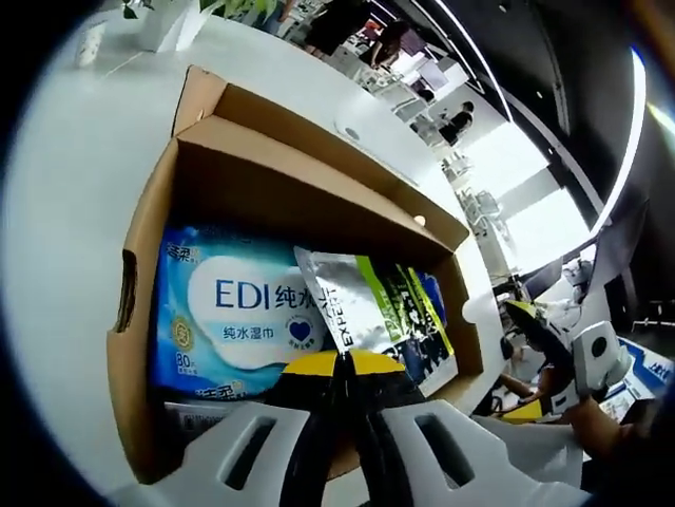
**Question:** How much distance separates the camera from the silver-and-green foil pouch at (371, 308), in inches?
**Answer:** 6.1

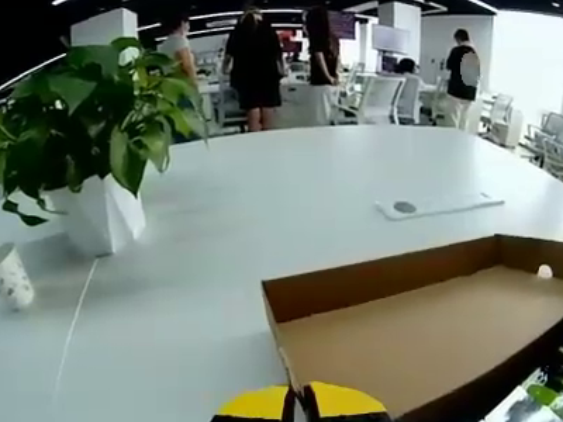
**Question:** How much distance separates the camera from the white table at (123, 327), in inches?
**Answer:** 10.9

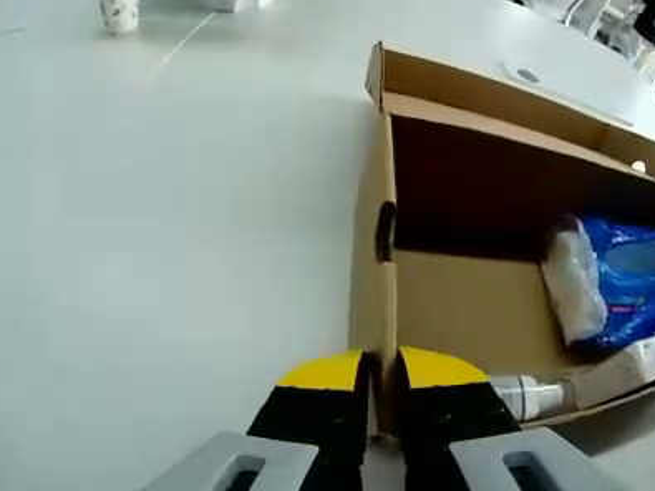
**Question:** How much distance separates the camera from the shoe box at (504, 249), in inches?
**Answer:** 9.0

